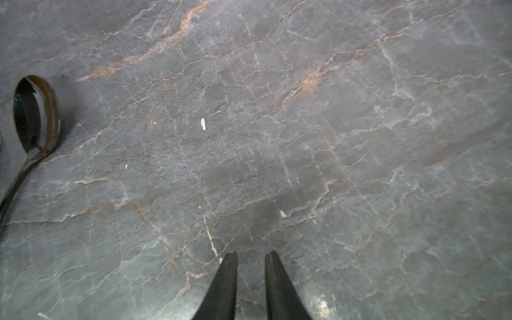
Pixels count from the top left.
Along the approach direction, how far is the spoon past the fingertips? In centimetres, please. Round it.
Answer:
Around 6 centimeters
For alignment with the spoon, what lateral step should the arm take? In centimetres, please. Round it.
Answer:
15 centimeters left
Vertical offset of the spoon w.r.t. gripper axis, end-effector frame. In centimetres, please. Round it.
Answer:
6 centimeters up
